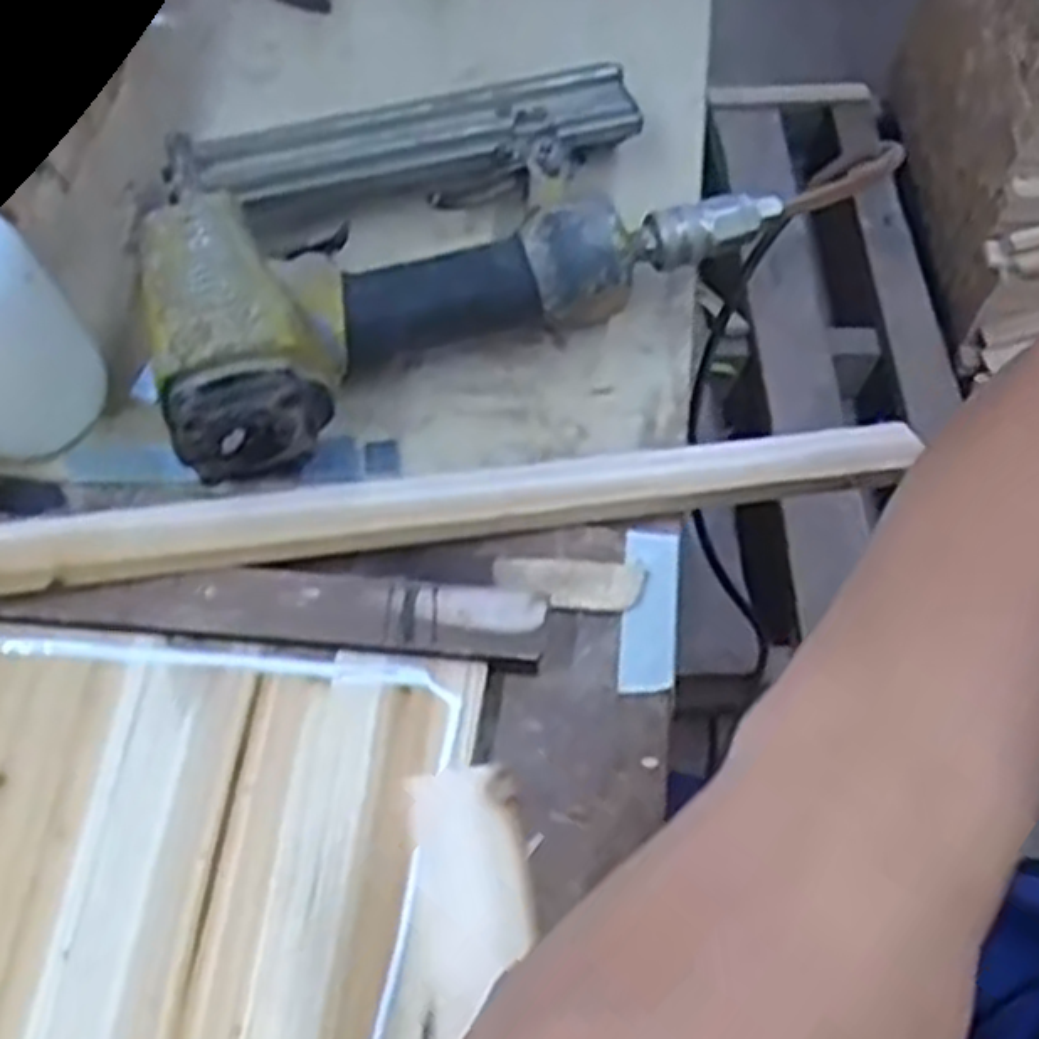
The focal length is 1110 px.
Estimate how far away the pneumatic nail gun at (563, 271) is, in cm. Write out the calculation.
Edges: (143, 318), (780, 212)
Actual size ≈ 27.0 cm
Size in the image = sqrt((780 - 143)^2 + (318 - 212)^2) = 646 px
Distance = focal length * actual size / size in the image = 1110 * 27.0 / 646 = 46.4 cm
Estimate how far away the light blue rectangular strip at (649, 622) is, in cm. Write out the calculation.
Edges: (652, 530), (645, 694)
Actual size ≈ 6.0 cm
Size in the image = sqrt((652 - 645)^2 + (694 - 530)^2) = 164 px
Distance = focal length * actual size / size in the image = 1110 * 6.0 / 164 = 40.6 cm
